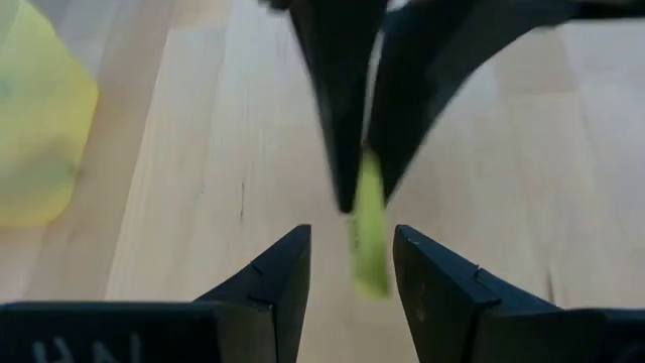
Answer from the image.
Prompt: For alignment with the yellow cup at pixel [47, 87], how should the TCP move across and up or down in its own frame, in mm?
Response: The in-plane displacement from the gripper axis to the yellow cup at pixel [47, 87] amounts to 177 mm left and 45 mm up.

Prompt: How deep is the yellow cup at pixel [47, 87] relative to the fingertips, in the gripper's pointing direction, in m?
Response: Estimated 0.10 m.

